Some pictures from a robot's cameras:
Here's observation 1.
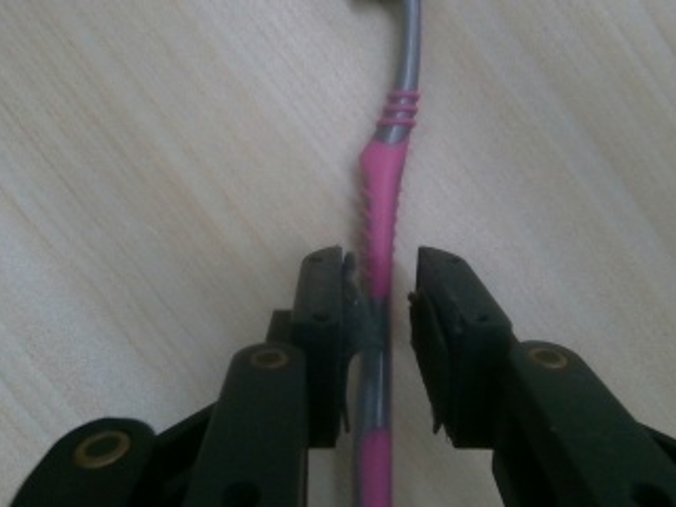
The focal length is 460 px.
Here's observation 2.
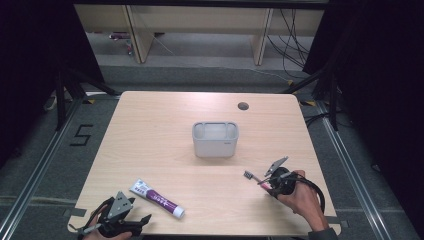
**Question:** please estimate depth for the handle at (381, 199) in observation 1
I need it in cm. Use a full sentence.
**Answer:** Looking through the camera, the handle at (381, 199) in observation 1 is about 11.8 centimetres away.

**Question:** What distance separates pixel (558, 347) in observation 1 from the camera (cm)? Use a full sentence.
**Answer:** From where the picture was taken, pixel (558, 347) in observation 1 is about 7.2 centimetres away.

